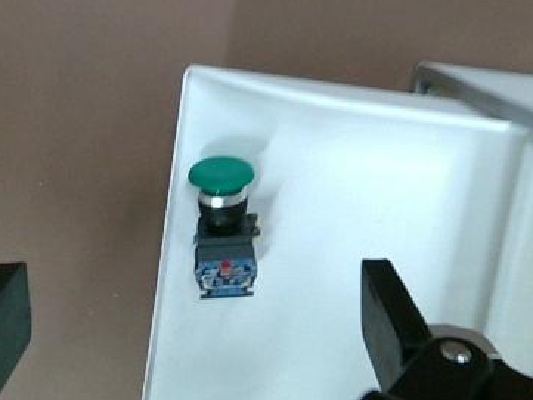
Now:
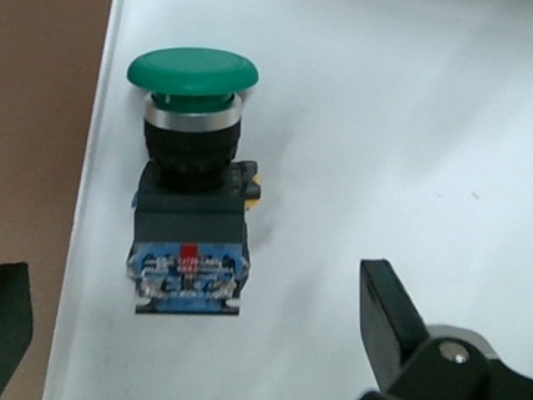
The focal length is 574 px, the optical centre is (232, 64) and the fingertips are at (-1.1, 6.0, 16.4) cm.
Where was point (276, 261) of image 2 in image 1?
[272, 264]
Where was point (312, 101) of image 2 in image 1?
[286, 179]
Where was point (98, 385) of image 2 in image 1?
[176, 342]
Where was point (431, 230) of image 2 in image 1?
[357, 242]
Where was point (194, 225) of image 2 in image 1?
[227, 252]
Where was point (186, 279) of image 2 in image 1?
[225, 279]
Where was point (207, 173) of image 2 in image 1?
[231, 225]
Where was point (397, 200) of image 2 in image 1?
[335, 226]
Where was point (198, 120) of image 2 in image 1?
[225, 200]
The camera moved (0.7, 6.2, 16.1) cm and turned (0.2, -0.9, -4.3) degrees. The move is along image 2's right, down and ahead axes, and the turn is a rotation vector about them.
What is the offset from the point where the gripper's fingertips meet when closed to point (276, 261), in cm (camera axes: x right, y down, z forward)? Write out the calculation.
Match in image 1: (272, 264)
Lens distortion: small, but there's too little parallax to triangulate reliably
Estimated depth ≈ 19.9 cm
Right of the camera = (x - centre x) * depth / focal length = (276 - 232) * 19.9 / 574 = 1.5 cm
Down from the camera = (y - centre y) * depth / focal length = (261 - 64) * 19.9 / 574 = 6.8 cm
From the fingertips = (right, down, depth) - fingertips = (1.5, 6.8, 19.9) - (-1.1, 6.0, 16.4) = (2.6, 0.8, 3.5) cm
Between the fingers? no
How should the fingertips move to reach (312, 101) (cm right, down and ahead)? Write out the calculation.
Match in image 1: (286, 179)
Lens distortion: small
With the camera's turn undone = (286, 179) rotated by (-0.2, 0.9, 4.3) degrees = (286, 185)
Shift in y = 185 - 101 = 84 px
Pixels from centre = 185 - 64 = 121 px
Depth = (focal length * move down - pixels from centre * move ahead) / shift = (574 * 6.2 - 121 * 16.1) / 84 = (3558.8 - 1948.1) / 84 = 1610.7 / 84 = 19.2 cm
Right of the camera = (x - centre x) * depth / focal length = (312 - 232) * 19.2 / 574 = 2.7 cm
Down from the camera = (y - centre y) * depth / focal length = (101 - 64) * 19.2 / 574 = 1.2 cm
From the fingertips = (right, down, depth) - fingertips = (2.7, 1.2, 19.2) - (-1.1, 6.0, 16.4) = (3.8, -4.8, 2.8) cm
Between the fingers? no
